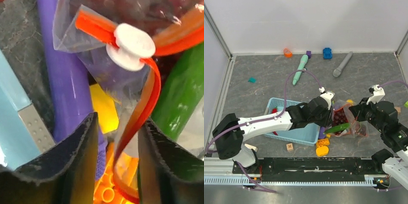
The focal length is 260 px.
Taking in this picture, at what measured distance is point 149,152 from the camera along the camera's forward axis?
92 mm

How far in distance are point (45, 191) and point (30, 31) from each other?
0.215 m

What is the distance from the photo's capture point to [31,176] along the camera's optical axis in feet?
0.228

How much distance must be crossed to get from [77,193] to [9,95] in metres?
0.107

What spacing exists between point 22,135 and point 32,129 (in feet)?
0.281

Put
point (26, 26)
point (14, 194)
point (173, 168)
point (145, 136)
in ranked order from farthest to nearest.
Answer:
point (26, 26) → point (145, 136) → point (173, 168) → point (14, 194)

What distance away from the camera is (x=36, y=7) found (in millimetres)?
237

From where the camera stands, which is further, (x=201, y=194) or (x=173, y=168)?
(x=173, y=168)

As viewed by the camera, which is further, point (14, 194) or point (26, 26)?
point (26, 26)

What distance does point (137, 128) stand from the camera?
0.419 ft

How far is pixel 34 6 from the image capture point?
236 mm

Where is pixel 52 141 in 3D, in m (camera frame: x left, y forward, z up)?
(0.032, 0.175, -0.026)

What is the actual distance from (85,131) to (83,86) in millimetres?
121

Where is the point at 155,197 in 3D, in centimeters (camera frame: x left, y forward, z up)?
(-1.5, 7.2, -2.7)

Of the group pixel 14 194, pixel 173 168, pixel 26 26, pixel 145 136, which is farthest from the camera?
pixel 26 26

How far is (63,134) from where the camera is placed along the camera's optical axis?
22.4 cm

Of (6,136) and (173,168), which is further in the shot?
(6,136)

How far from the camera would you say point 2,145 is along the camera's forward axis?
246 mm

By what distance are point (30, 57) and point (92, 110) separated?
0.077m

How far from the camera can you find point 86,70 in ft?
0.772

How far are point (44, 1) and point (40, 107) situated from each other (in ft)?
0.317

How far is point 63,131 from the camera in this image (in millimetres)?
224

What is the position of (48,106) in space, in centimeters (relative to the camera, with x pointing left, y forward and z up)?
(5.1, 25.1, -0.4)
